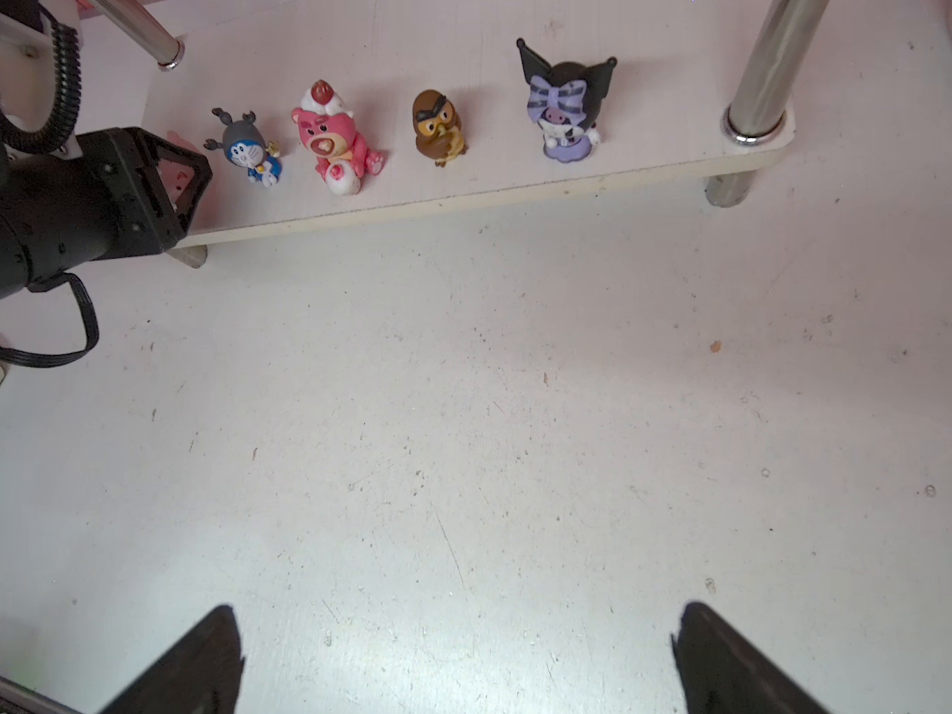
Lining my fingers up with the pink bear takes a sideways move of 81 millimetres left.
